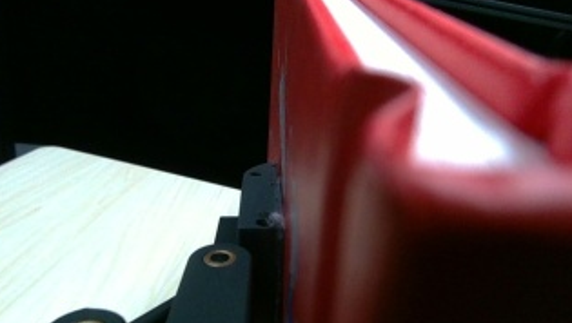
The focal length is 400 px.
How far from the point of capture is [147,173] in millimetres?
614

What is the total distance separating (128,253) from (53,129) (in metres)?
1.356

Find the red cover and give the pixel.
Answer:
(469, 224)

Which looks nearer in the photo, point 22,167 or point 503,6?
point 22,167

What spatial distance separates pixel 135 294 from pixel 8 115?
1459 mm

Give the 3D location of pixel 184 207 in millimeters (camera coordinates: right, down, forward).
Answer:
(-142, 65, 546)

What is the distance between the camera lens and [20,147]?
5.214 ft

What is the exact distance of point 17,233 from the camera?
42.6 cm

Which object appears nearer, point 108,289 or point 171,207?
point 108,289

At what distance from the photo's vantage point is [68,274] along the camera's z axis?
38.4 centimetres

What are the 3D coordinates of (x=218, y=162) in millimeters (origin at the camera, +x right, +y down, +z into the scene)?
(-252, 4, 1469)

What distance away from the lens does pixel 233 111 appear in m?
1.396

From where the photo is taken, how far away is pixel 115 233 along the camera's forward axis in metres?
0.462

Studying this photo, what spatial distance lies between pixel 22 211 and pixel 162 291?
0.220 meters

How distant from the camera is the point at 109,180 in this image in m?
0.571

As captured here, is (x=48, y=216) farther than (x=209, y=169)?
No

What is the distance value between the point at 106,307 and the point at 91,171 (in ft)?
0.944

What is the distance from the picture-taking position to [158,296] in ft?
1.261
